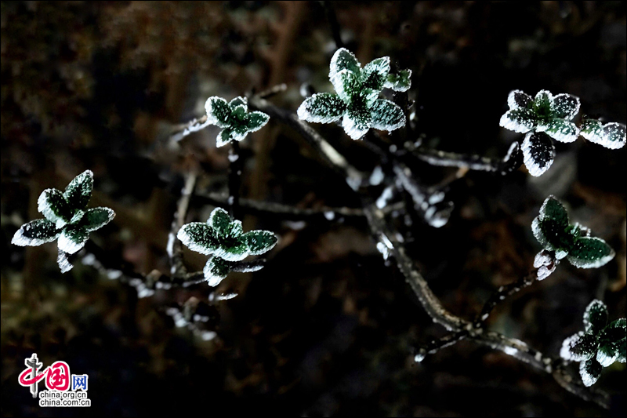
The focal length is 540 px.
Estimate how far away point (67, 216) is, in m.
0.221
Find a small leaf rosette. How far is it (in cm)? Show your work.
Pixel: (358, 96)
Edge pixels: (298, 109), (411, 85)
Size in pixels = sqrt((411 - 298)**2 + (109 - 85)**2) = 116 px
Physical size ~ 4.6 cm
Distance from the camera = focal length * physical size / size in pixels = 540 * 4.6 / 116 = 21.4 cm
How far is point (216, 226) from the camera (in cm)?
23.0
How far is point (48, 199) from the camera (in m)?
0.217
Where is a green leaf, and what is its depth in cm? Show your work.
Pixel: (590, 252)
Edge pixels: (568, 254), (614, 252)
Size in pixels = sqrt((614 - 568)**2 + (254 - 252)**2) = 46 px
Physical size ~ 1.9 cm
Distance from the camera = focal length * physical size / size in pixels = 540 * 1.9 / 46 = 22.3 cm
